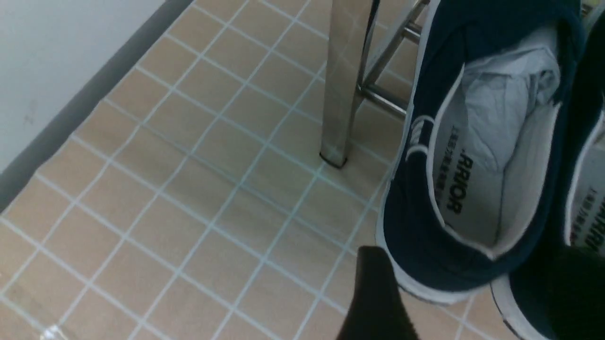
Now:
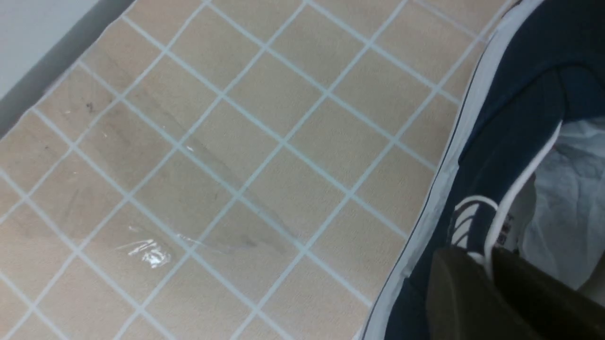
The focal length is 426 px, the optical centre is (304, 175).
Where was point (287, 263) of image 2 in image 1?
out of view
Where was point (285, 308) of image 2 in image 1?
out of view
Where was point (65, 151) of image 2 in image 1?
out of view
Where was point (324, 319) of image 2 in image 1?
out of view
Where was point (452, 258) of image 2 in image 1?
on the gripper
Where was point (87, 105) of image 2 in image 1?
out of view
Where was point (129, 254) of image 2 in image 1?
out of view
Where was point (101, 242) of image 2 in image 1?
out of view
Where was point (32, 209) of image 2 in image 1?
out of view
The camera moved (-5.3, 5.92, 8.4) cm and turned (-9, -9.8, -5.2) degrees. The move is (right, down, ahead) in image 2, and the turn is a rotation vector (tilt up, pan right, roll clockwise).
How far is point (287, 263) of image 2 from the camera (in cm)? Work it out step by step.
Same point in image 1: out of view, so can't triangulate
Depth by eye ≈ 22.8 cm
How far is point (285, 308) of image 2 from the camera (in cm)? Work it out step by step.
Same point in image 1: out of view, so can't triangulate
Depth by eye ≈ 22.3 cm
